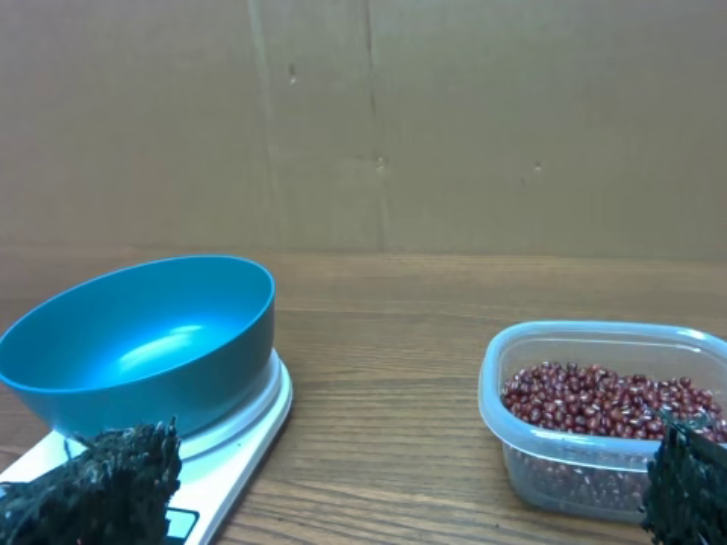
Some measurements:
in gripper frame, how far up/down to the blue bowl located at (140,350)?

Down by 145 millimeters.

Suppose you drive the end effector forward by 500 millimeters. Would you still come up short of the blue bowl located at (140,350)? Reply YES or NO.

NO.

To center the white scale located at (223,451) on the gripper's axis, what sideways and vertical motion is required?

Left by 128 millimeters, then down by 167 millimeters.

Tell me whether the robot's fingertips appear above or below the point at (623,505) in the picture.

Above.

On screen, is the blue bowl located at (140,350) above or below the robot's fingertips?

Above.

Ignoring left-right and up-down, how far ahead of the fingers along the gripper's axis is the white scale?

165 millimeters.

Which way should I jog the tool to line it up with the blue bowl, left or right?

Left.

